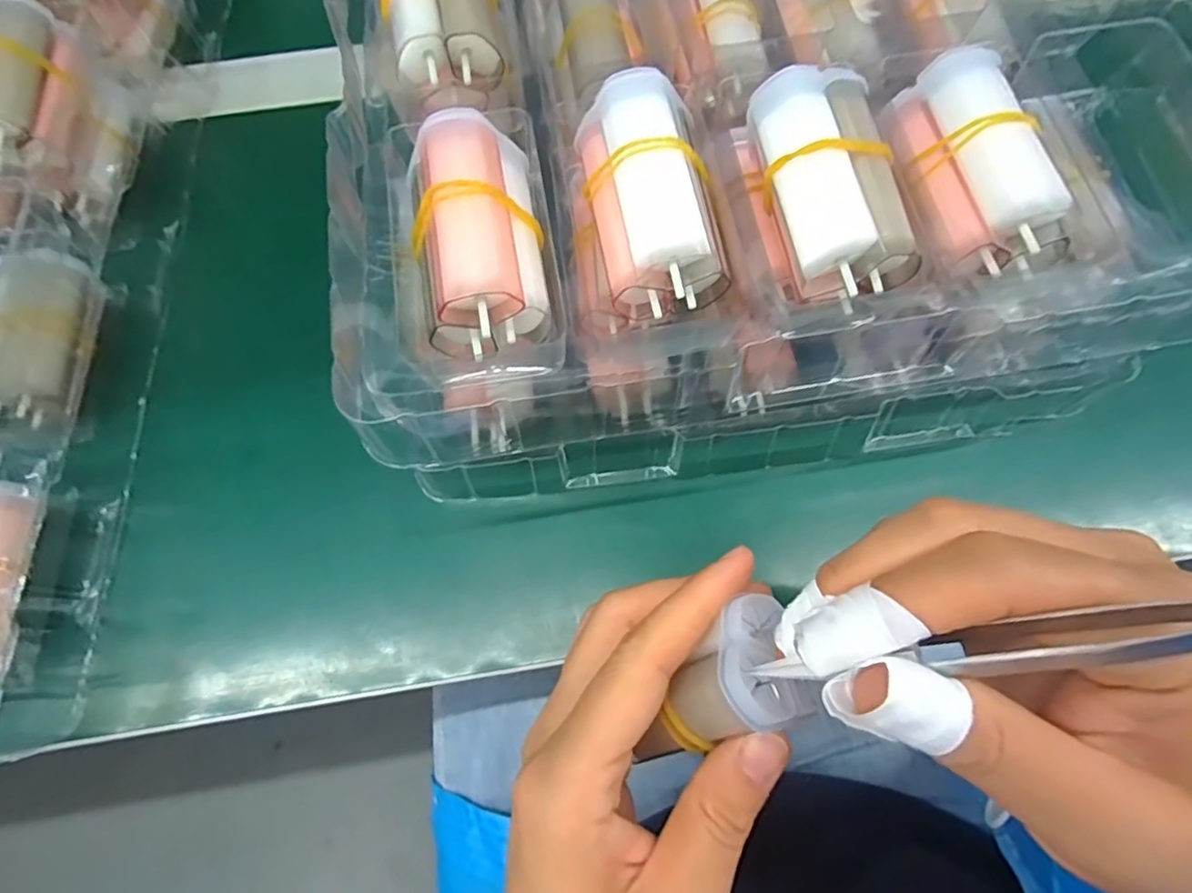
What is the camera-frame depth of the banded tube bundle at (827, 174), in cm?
17.9
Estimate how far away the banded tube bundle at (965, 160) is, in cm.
18.1
